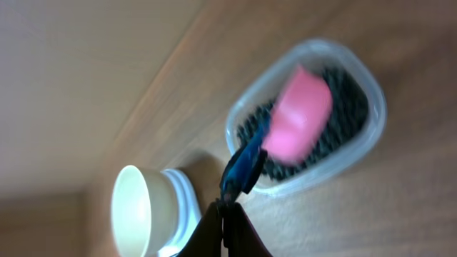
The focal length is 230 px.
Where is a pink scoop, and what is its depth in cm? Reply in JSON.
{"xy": [302, 110], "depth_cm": 20.7}
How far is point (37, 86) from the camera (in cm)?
51.5
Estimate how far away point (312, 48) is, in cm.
21.6
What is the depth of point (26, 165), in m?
0.756
